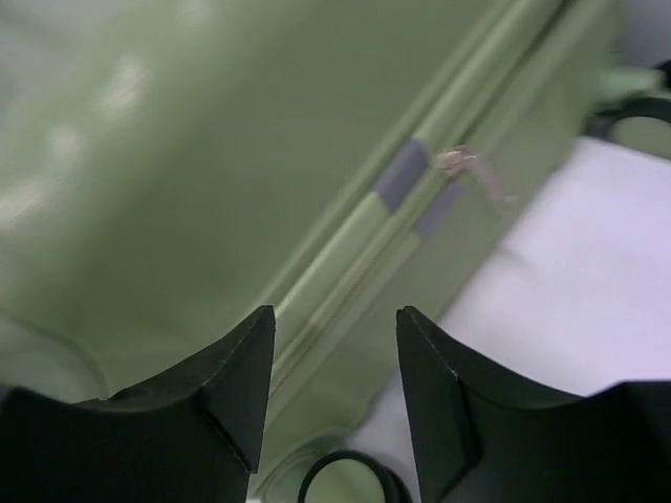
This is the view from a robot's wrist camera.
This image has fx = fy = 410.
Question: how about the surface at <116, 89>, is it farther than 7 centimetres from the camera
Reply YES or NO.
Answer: YES

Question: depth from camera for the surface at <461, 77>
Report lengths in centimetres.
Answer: approx. 17.4 centimetres

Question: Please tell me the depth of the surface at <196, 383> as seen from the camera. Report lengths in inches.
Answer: approx. 3.2 inches

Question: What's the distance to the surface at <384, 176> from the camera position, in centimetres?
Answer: approx. 17.6 centimetres

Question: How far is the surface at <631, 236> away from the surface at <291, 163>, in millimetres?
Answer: approx. 228 millimetres

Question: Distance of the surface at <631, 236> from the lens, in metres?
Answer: approx. 0.257 metres

